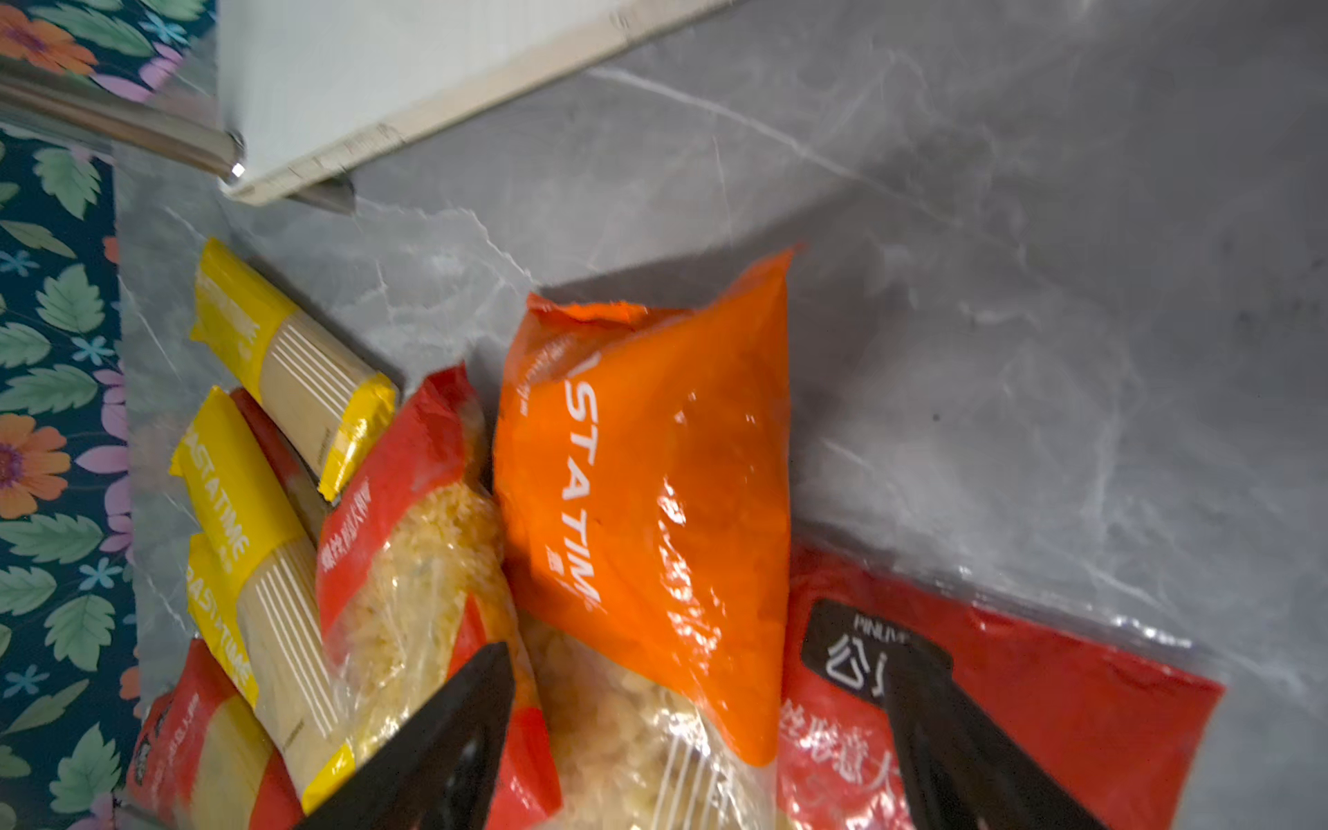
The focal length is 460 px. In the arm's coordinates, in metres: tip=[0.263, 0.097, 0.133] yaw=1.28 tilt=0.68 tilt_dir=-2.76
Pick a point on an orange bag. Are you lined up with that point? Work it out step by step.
Orange bag: at (643, 416)
Going straight down, the gripper lands at: (770, 586)
Error right in the picture: about -0.035 m
Error up in the picture: about 0.050 m
Picture right, in the arm's axes = (cos(yaw), sin(yaw)) = (cos(1.28), sin(1.28)) = (0.287, 0.958)
Picture up, in the arm's axes = (-sin(yaw), cos(yaw)) = (-0.958, 0.287)
Move = error right * picture right + error up * picture up = -0.035 * (0.287, 0.958) + 0.050 * (-0.958, 0.287) = (-0.058, -0.019) m
Target = tip + move = (0.263, 0.097) + (-0.058, -0.019) = (0.205, 0.078) m
Distance to move = sqrt((-0.058)^2 + (-0.019)^2) = 0.061 m
Lined up (within 0.02 m)? 0.061 >= 0.02, so no
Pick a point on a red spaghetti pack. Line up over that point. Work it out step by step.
Red spaghetti pack: at (961, 716)
Going straight down, the gripper lands at: (770, 586)
Error right in the picture: about 0.048 m
Error up in the picture: about 0.004 m
Picture right, in the arm's axes = (cos(yaw), sin(yaw)) = (cos(1.28), sin(1.28)) = (0.287, 0.958)
Picture up, in the arm's axes = (-sin(yaw), cos(yaw)) = (-0.958, 0.287)
Move = error right * picture right + error up * picture up = 0.048 * (0.287, 0.958) + 0.004 * (-0.958, 0.287) = (0.010, 0.047) m
Target = tip + move = (0.263, 0.097) + (0.010, 0.047) = (0.273, 0.144) m
Distance to move = sqrt(0.010^2 + 0.047^2) = 0.048 m
Lined up before the move (within 0.02 m)? 0.048 >= 0.02, so no
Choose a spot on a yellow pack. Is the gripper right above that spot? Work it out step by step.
Yellow pack: at (260, 580)
Going straight down, the gripper lands at: (770, 586)
Error right in the picture: about -0.354 m
Error up in the picture: about -0.052 m
Picture right, in the arm's axes = (cos(yaw), sin(yaw)) = (cos(1.28), sin(1.28)) = (0.287, 0.958)
Picture up, in the arm's axes = (-sin(yaw), cos(yaw)) = (-0.958, 0.287)
Move = error right * picture right + error up * picture up = -0.354 * (0.287, 0.958) + (-0.052) * (-0.958, 0.287) = (-0.052, -0.354) m
Target = tip + move = (0.263, 0.097) + (-0.052, -0.354) = (0.211, -0.257) m
Distance to move = sqrt((-0.052)^2 + (-0.354)^2) = 0.358 m
Lined up (within 0.02 m)? 0.358 >= 0.02, so no
